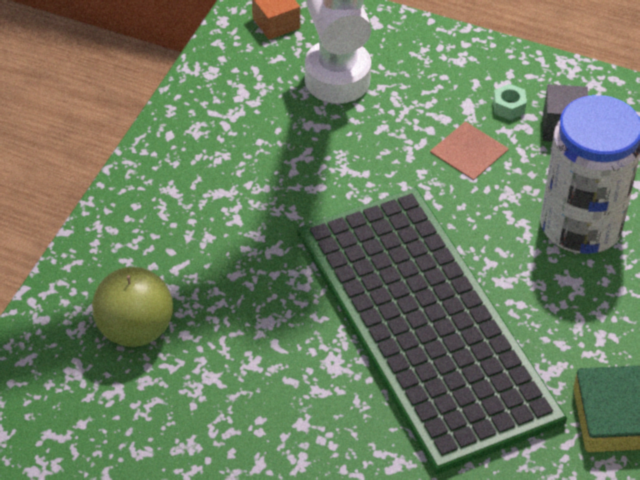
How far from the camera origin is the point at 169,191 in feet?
5.324

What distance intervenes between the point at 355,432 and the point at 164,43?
57.44 inches

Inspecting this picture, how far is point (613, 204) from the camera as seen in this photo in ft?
4.977

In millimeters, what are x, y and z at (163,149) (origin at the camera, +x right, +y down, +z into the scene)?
(-161, -93, 1660)

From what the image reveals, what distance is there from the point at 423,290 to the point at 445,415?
0.463 feet

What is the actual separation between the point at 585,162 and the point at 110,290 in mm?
447

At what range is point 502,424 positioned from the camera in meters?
1.426

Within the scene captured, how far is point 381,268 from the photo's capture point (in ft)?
5.055

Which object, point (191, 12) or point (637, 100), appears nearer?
point (637, 100)

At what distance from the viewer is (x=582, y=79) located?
172.9 cm

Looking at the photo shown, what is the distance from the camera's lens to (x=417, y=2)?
2865 mm

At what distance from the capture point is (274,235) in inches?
62.47

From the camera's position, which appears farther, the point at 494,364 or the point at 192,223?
the point at 192,223

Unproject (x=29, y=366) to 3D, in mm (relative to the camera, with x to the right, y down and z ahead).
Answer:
(-267, 116, 1484)

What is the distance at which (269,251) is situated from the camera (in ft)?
5.163

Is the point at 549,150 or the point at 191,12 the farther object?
the point at 191,12

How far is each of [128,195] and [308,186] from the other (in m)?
0.181
